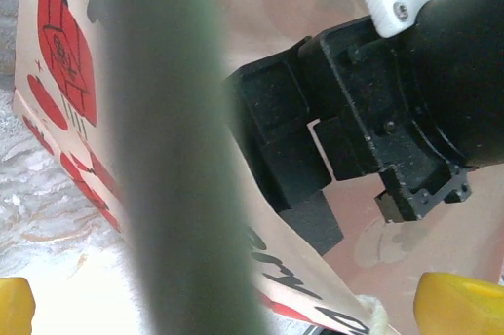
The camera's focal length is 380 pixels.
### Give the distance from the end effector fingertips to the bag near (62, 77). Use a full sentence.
Distance from the claw tips to the bag near (62, 77) is estimated at 12.1 cm.

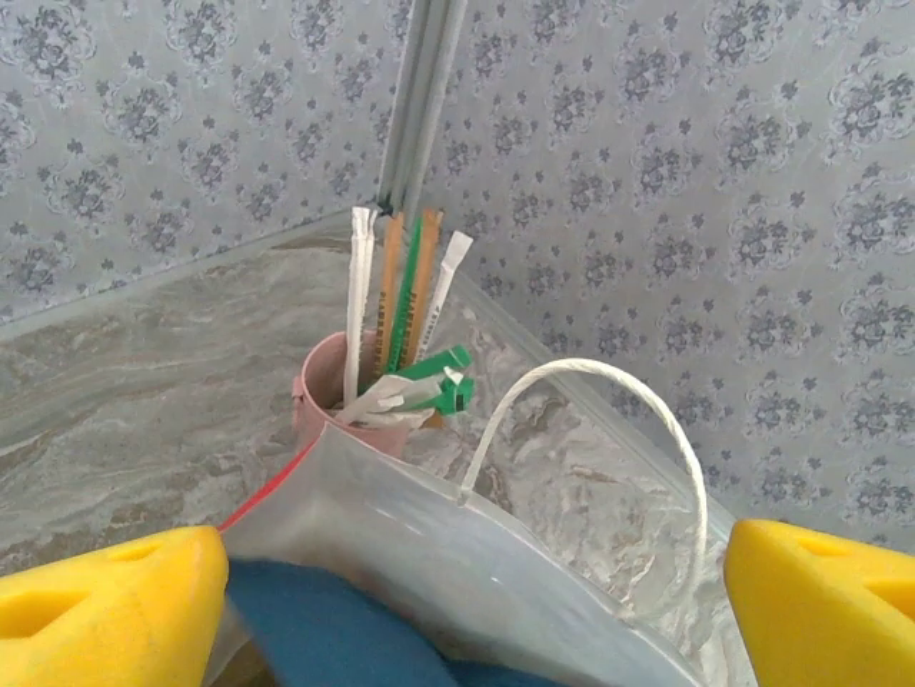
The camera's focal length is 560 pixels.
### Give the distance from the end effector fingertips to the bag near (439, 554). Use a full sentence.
Distance from the claw tips to the bag near (439, 554) is estimated at 15.5 cm.

